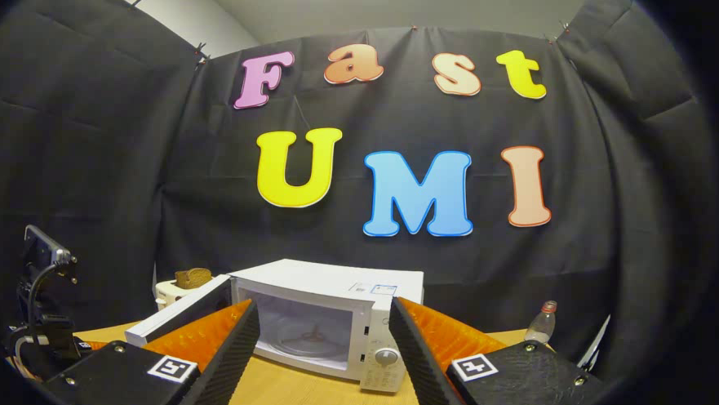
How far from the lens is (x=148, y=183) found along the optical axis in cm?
89.2

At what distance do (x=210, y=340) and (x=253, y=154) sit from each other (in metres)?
0.96

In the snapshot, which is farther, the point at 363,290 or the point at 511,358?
the point at 363,290

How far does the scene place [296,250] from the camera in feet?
2.83

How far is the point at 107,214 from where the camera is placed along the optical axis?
0.76 m

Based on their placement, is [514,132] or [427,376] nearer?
[427,376]

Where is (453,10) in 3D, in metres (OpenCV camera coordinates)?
(0.956, -1.963, 1.669)

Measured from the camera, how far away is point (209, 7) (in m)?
1.55

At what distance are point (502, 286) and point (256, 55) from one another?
5.135ft

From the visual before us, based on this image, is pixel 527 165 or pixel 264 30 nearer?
pixel 527 165

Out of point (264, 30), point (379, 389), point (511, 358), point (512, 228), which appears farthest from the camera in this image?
point (264, 30)

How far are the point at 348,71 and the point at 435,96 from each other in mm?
371

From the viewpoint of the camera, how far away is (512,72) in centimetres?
79.3

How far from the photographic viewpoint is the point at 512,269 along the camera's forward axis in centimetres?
70.5

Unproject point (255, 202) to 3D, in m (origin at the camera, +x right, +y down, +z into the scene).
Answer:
(-0.382, 0.000, 0.905)

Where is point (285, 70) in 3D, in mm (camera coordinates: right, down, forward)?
(-320, -681, 1013)

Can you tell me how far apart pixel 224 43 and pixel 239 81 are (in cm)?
151.6

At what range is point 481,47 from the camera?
2.767 ft

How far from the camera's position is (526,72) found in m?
0.78

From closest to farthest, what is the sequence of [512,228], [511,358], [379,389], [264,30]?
[511,358], [379,389], [512,228], [264,30]

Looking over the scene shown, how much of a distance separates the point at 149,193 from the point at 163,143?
11.29 inches

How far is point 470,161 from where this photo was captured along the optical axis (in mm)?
789

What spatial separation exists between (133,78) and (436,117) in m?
1.47
